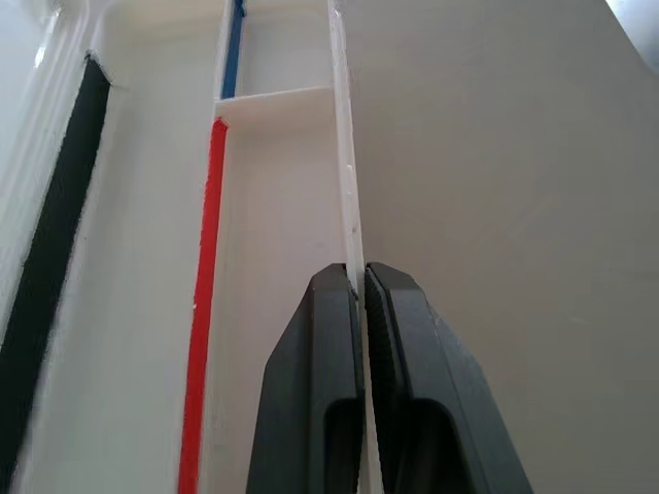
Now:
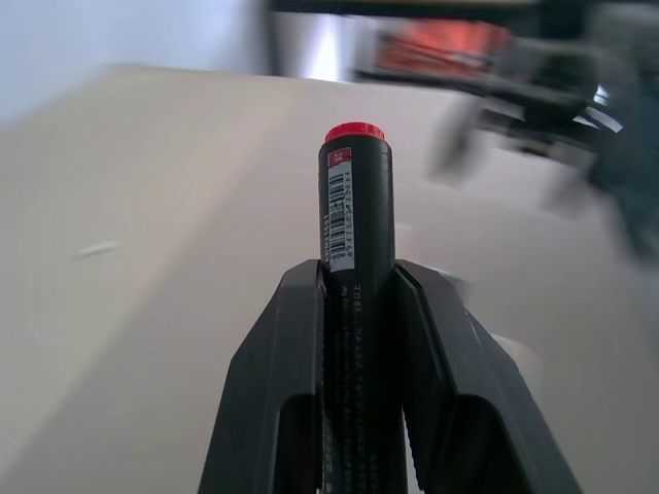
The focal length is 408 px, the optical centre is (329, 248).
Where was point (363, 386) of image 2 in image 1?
moved
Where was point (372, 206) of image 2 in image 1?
moved
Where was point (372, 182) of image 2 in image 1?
moved
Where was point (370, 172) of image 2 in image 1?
moved
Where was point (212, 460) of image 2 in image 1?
on the gripper
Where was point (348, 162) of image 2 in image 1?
moved
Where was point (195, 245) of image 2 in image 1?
out of view
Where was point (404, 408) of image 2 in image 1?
on the gripper
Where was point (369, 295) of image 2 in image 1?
moved
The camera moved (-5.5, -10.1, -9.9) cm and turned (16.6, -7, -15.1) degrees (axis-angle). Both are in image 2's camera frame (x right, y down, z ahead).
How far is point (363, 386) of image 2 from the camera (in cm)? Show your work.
In image 1: it moved, so can't triangulate
Depth by eye ≈ 7.8 cm
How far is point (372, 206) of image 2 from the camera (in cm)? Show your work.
In image 1: it moved, so can't triangulate
Depth by eye ≈ 9.2 cm
